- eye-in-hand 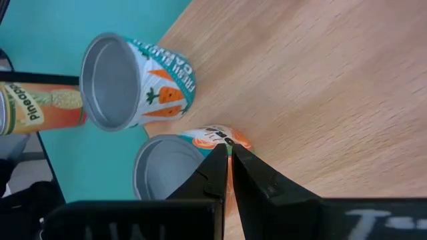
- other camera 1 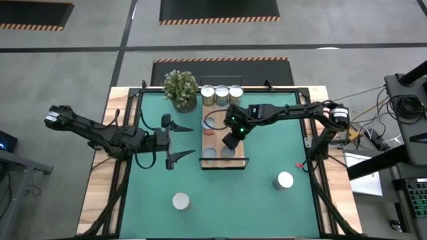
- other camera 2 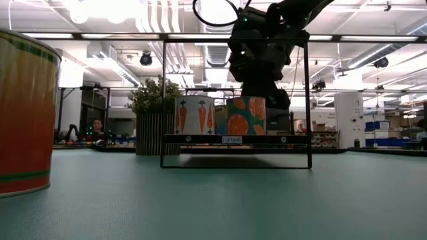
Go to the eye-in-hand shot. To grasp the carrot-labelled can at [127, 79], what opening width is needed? 5.9 cm
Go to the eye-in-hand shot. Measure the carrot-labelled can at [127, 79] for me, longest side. 8.4 cm
